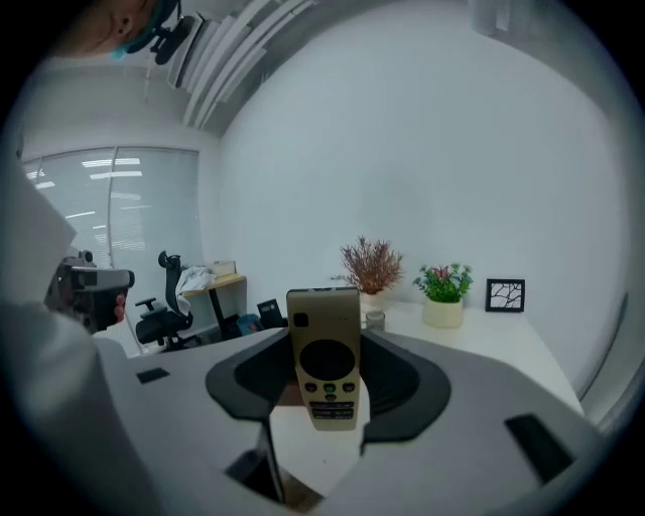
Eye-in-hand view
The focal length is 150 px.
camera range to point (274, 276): 1066 millimetres
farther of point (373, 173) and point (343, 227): Point (343, 227)
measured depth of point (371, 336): 91 millimetres
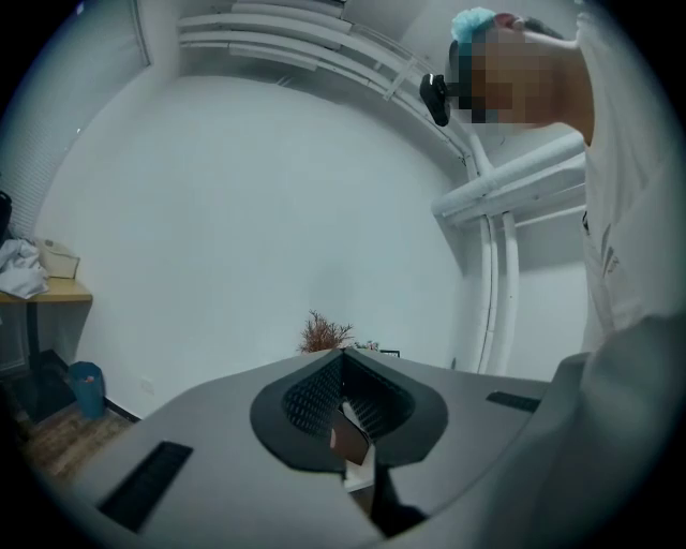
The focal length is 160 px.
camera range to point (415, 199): 1139 millimetres
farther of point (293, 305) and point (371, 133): Point (371, 133)
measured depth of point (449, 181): 1414 millimetres
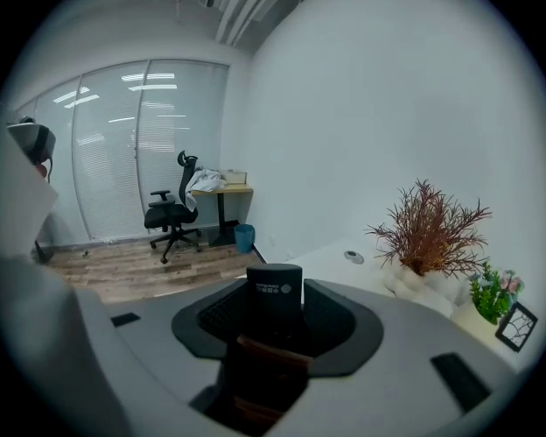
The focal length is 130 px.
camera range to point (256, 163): 1188 millimetres
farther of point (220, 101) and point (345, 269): Point (220, 101)
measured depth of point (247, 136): 1342 millimetres
